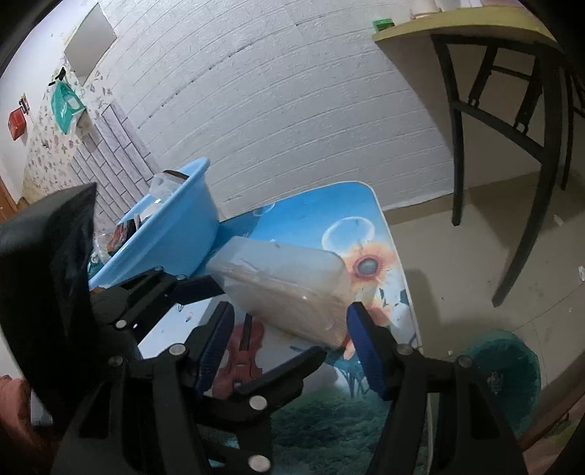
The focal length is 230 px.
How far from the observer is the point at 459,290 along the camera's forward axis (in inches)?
23.12

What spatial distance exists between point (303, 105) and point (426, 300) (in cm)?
74.6

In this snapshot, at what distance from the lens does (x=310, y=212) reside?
0.244 m

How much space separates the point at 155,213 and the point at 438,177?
92.1 cm

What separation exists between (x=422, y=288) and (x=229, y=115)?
2.869ft

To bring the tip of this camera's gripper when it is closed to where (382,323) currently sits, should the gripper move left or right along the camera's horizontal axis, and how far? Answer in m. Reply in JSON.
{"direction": "right", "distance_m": 0.056}

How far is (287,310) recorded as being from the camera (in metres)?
0.118

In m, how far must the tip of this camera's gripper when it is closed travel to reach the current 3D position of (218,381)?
0.087

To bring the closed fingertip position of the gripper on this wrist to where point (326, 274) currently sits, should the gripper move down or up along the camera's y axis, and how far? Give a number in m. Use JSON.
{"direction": "up", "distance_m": 0.023}

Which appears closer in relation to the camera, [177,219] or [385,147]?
[177,219]

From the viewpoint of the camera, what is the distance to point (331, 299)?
0.340 ft

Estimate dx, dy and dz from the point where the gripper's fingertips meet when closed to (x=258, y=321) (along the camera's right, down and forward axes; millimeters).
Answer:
(-26, 23, 40)

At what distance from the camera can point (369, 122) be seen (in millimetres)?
614

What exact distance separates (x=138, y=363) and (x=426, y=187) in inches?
37.75

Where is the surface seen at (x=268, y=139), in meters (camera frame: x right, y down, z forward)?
(-0.074, -0.362, 0.688)

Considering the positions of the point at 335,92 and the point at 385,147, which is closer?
the point at 335,92

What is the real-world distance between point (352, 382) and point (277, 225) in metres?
0.185

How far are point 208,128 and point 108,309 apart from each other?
2.424ft

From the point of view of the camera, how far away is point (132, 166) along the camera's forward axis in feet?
2.500

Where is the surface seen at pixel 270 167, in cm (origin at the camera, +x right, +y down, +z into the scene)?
(-7.2, -28.4, 76.8)

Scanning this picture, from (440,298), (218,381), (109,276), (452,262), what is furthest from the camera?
(452,262)

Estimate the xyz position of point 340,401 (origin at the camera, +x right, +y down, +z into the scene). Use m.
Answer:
(0.028, 0.087, 0.102)

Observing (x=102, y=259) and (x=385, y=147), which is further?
(x=385, y=147)

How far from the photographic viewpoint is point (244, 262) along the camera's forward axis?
0.431 feet

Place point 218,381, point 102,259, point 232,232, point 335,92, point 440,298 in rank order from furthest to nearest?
point 440,298, point 335,92, point 232,232, point 102,259, point 218,381

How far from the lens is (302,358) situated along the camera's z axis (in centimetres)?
9.8

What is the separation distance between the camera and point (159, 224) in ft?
0.616
